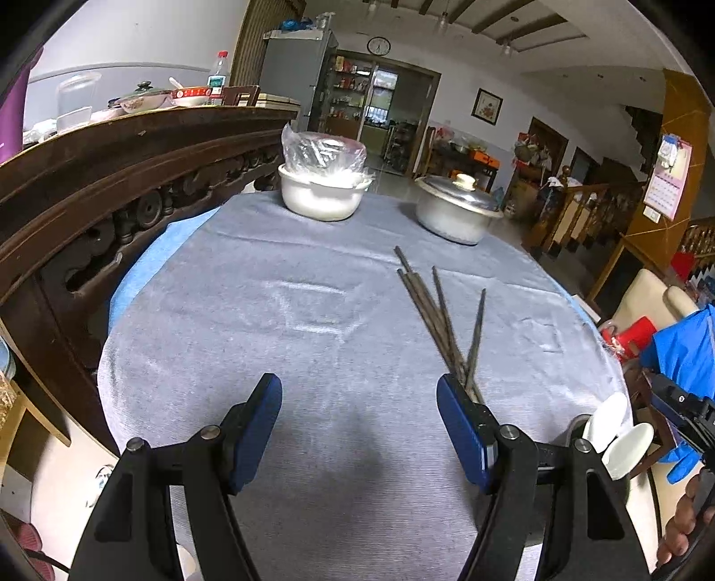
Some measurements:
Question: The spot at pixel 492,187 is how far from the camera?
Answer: 4175 mm, roughly.

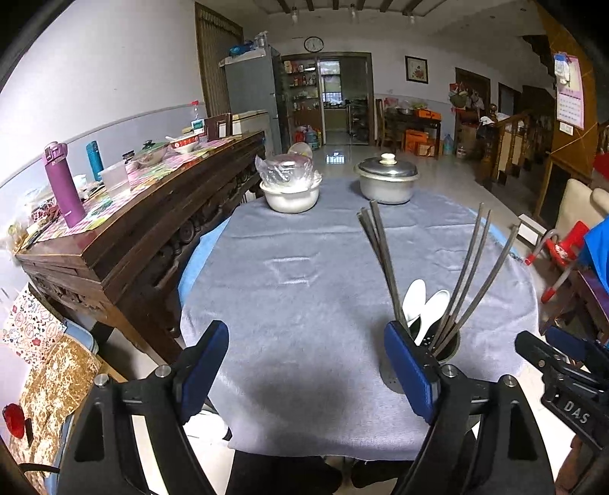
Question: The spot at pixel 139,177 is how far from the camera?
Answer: 557 mm, roughly.

